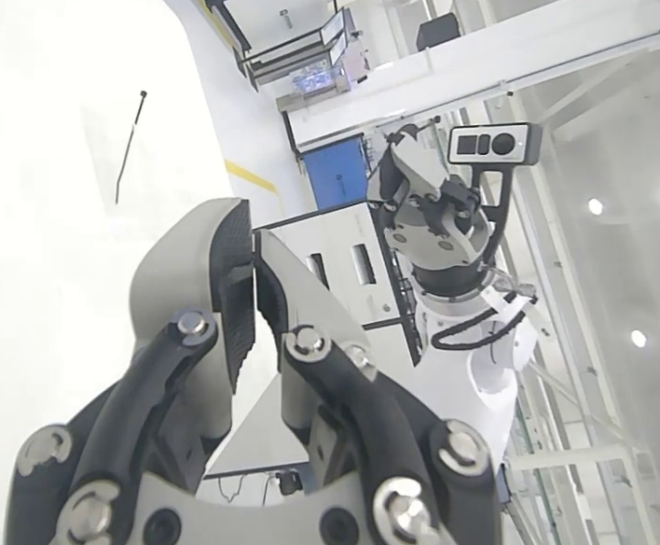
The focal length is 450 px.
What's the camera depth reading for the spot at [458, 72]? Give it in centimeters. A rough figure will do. 352 cm
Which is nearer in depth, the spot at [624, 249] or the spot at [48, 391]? the spot at [48, 391]
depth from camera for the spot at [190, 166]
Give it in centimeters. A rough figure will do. 51 cm
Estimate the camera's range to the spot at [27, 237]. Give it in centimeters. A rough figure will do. 23 cm
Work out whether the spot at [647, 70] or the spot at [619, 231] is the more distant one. the spot at [619, 231]
